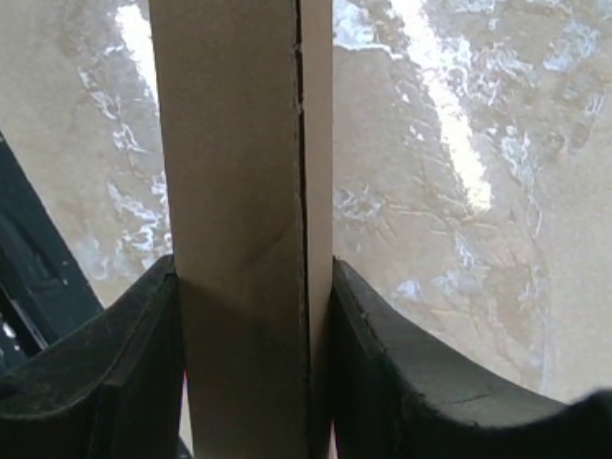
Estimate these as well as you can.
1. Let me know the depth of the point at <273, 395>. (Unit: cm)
12.9
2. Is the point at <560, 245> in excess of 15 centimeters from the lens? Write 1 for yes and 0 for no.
1
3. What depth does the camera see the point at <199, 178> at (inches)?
4.6
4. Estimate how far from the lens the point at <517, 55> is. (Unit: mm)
242
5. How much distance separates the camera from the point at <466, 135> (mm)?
253
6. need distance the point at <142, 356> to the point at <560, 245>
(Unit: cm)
22.3
